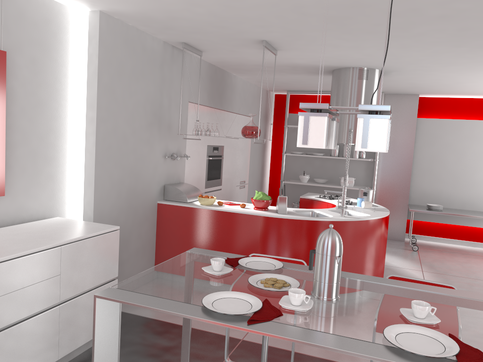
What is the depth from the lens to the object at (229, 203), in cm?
473.7
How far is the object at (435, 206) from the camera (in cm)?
689.6
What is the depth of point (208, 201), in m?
4.531
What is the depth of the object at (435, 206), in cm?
689.7
